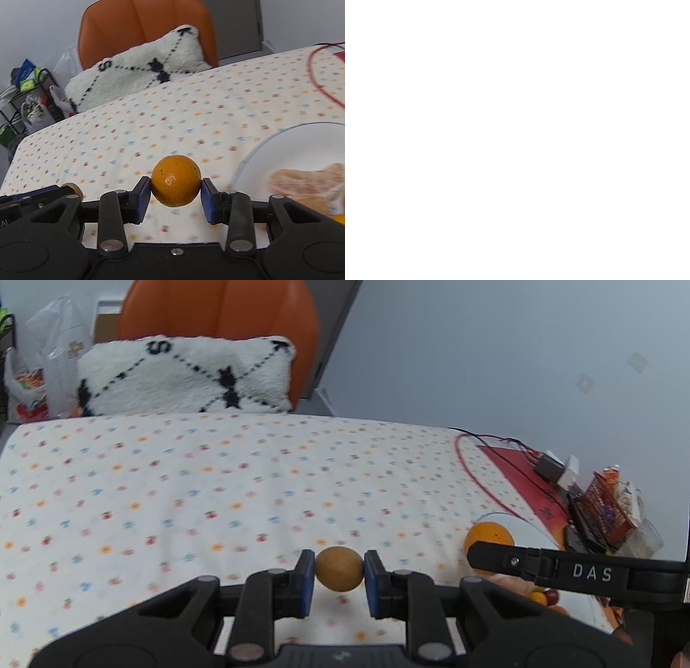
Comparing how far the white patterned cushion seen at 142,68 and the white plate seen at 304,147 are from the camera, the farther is the white patterned cushion.
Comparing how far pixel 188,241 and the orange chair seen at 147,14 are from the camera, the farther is the orange chair seen at 147,14.
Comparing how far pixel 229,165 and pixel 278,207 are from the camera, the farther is pixel 229,165.
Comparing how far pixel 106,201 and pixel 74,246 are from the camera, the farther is pixel 106,201.
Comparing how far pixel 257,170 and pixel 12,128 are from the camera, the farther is pixel 12,128.
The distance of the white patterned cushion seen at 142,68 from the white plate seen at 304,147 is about 58 cm.
